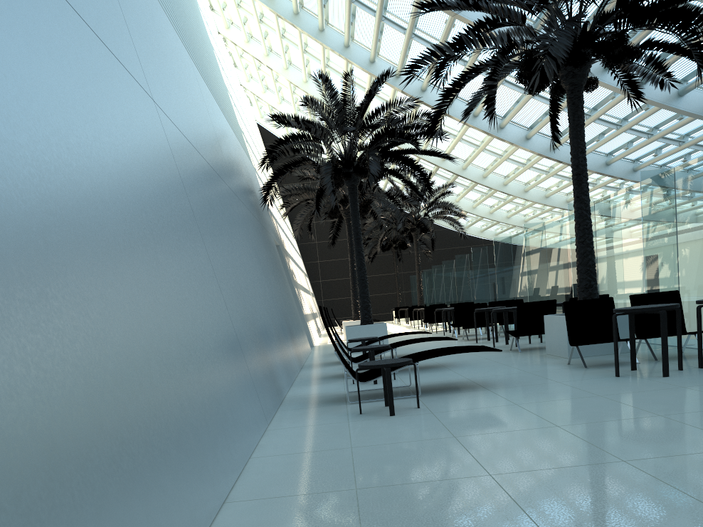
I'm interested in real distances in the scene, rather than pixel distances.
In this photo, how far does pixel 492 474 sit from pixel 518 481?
23 cm

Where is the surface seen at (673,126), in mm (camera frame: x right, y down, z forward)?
(8689, -3602, 17757)

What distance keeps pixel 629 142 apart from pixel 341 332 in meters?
13.8

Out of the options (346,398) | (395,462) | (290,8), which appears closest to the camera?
(395,462)

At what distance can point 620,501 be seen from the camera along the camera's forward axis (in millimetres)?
2929

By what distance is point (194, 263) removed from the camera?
5.33 metres

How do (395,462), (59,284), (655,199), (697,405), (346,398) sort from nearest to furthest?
(59,284) → (395,462) → (697,405) → (346,398) → (655,199)

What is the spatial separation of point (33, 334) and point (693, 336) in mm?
9229

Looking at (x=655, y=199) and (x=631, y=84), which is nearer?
(x=655, y=199)

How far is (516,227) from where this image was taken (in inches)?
1467

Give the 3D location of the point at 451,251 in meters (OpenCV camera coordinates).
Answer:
(6.39, -0.72, 40.52)

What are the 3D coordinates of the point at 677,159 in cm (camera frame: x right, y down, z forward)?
(1063, -331, 2128)

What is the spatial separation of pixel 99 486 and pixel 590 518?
2153mm

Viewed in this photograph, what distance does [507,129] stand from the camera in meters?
21.9

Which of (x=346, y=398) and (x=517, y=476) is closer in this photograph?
(x=517, y=476)

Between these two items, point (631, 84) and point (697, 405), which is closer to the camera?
point (697, 405)

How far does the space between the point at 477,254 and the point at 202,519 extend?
60.7ft

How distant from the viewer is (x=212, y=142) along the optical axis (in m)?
10.2

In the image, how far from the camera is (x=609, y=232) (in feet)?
38.4

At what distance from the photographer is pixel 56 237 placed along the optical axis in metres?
2.65

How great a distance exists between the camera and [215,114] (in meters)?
12.7

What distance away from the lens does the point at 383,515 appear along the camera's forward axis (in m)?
3.06

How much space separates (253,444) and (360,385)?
3708 mm
